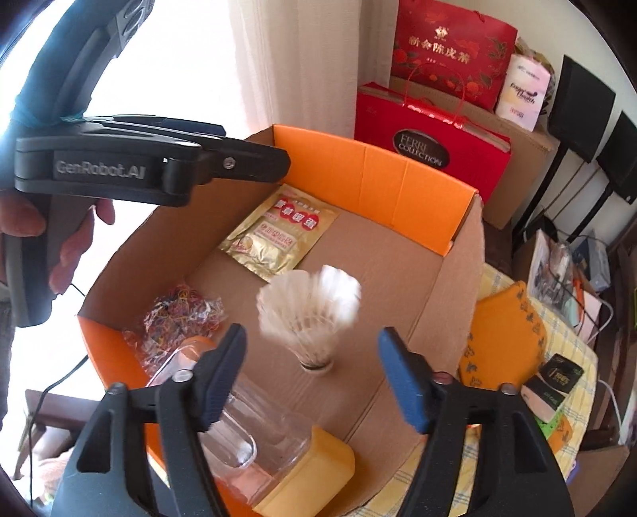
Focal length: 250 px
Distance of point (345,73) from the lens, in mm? 276 millimeters or so.
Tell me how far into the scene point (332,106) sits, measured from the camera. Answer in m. I'd say 0.326 meters.
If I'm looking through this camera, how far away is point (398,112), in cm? The depth is 36.9 centimeters.
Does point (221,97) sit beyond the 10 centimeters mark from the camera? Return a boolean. true
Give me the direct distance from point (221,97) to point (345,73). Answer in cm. 19.1 centimeters or so.
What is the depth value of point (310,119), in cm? It's roughly 35.2 centimeters from the lens.
